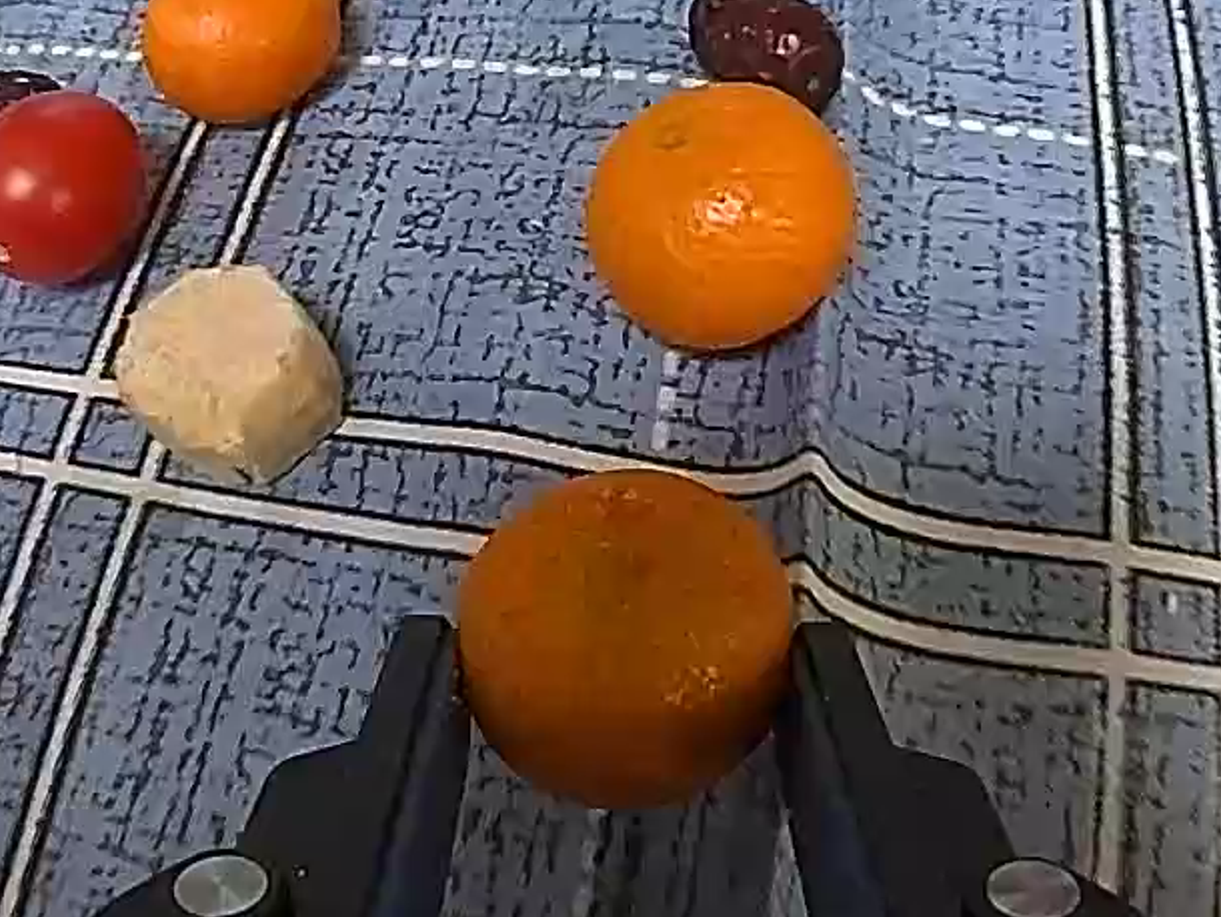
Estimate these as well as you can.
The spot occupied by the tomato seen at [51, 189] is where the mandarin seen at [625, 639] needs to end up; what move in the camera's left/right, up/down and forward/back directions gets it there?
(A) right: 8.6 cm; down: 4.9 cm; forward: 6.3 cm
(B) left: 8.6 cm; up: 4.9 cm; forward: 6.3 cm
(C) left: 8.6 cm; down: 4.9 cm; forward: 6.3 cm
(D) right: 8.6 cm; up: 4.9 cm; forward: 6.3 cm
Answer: (B) left: 8.6 cm; up: 4.9 cm; forward: 6.3 cm
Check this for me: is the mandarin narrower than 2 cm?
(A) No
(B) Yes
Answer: (A) No
